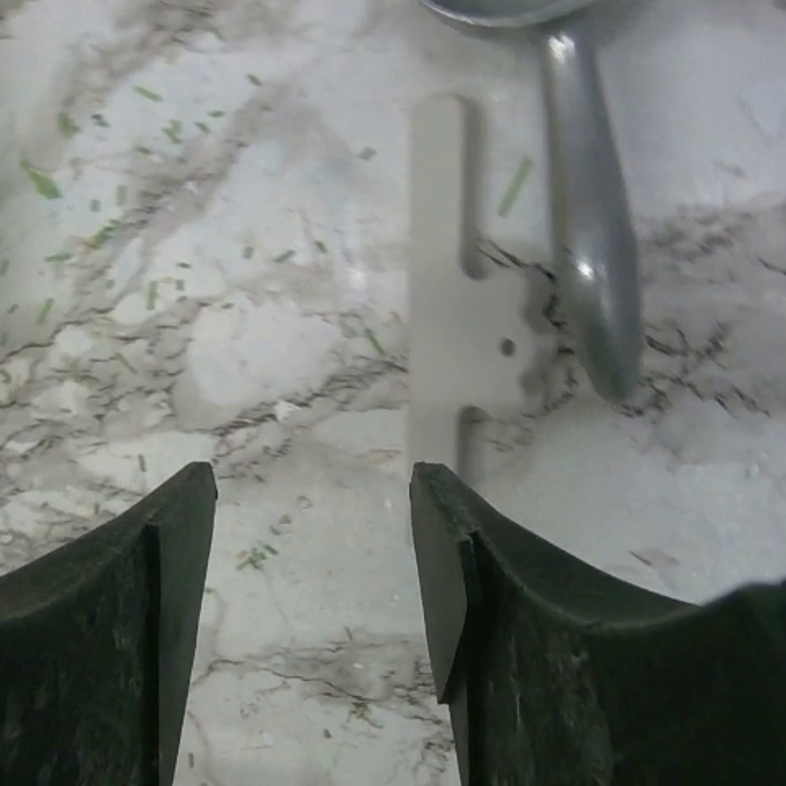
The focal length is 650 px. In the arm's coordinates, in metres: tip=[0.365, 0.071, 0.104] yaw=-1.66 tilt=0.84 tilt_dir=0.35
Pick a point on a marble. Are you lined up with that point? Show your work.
Marble: at (166, 180)
Spot straight below the gripper: (420, 416)
Offset right in the image ≈ -0.101 m
Offset up in the image ≈ 0.086 m
Image right, in the arm's axes = (cos(yaw), sin(yaw)) = (cos(-1.66), sin(-1.66)) = (-0.089, -0.996)
Image up, in the arm's axes = (-sin(yaw), cos(yaw)) = (0.996, -0.089)
Move = offset right * image right + offset up * image up = -0.101 * (-0.089, -0.996) + 0.086 * (0.996, -0.089) = (0.095, 0.093) m
New position = tip + move = (0.365, 0.071) + (0.095, 0.093) = (0.460, 0.164) m
Length of the move = sqrt(0.095^2 + 0.093^2) = 0.133 m
Lined up (within 0.02 m)? 0.133 >= 0.02, so no
